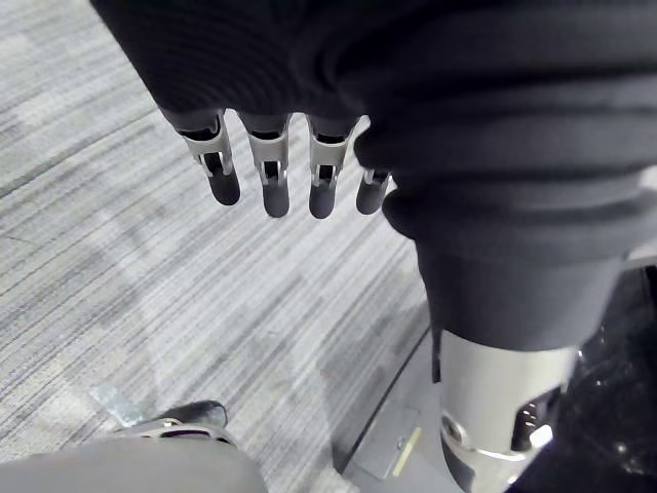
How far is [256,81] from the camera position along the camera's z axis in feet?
0.232

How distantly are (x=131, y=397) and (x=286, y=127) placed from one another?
0.538m

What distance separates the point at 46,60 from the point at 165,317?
1.584 ft

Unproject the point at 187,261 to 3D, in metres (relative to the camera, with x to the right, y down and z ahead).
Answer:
(-0.265, 0.008, 0.554)

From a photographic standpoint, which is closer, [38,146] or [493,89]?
[493,89]

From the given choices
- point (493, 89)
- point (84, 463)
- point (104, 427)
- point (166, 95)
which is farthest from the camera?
point (104, 427)

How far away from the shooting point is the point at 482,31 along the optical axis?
0.041 meters

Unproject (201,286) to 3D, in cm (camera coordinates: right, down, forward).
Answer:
(-24.0, 5.2, 55.6)

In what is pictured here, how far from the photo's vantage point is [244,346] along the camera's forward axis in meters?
0.565

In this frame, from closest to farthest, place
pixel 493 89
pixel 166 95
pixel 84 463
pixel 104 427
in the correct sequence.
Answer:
pixel 493 89, pixel 166 95, pixel 84 463, pixel 104 427

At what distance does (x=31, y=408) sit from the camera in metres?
0.433

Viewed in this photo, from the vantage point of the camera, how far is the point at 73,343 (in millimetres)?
467

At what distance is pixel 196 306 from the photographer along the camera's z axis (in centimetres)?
54.7

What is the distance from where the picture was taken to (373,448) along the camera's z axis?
617 millimetres

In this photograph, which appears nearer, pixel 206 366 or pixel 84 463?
pixel 84 463

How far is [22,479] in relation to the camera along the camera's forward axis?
5.94 inches

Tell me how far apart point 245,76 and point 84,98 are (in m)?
0.662

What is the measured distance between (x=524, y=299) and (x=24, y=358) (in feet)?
2.062

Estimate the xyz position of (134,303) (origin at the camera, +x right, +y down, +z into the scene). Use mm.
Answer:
(-329, 77, 510)

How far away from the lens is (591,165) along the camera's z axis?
45 mm

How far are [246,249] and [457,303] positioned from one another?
573mm

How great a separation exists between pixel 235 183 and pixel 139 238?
1.491 feet

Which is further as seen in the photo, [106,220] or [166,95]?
[106,220]
